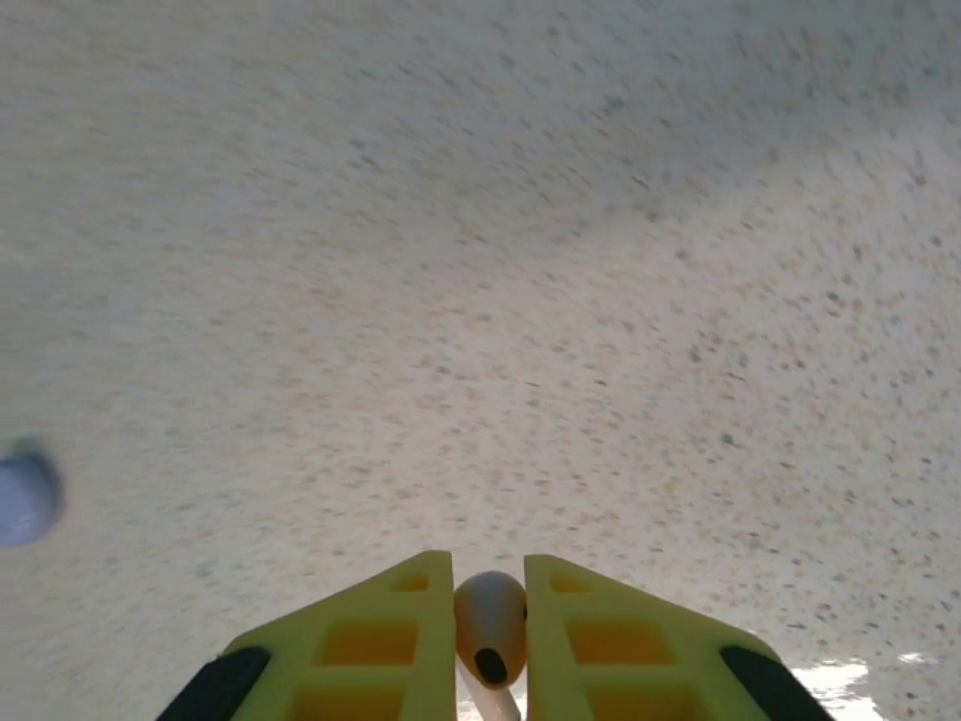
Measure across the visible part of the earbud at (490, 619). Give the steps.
Physical size ≈ 1.6 cm
Endpoints: (488, 571), (495, 688)
Apparent size = sqrt((495 - 488)^2 + (688 - 571)^2) = 117 px
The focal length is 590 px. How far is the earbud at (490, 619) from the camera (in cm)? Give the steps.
Depth = focal length * physical size / apparent size = 590 * 1.6 / 117 = 8.1 cm
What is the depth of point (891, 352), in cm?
19.0
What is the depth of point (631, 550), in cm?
22.1
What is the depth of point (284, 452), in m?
0.273
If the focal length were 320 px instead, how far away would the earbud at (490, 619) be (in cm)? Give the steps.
Depth = focal length * physical size / apparent size = 320 * 1.6 / 117 = 4.4 cm
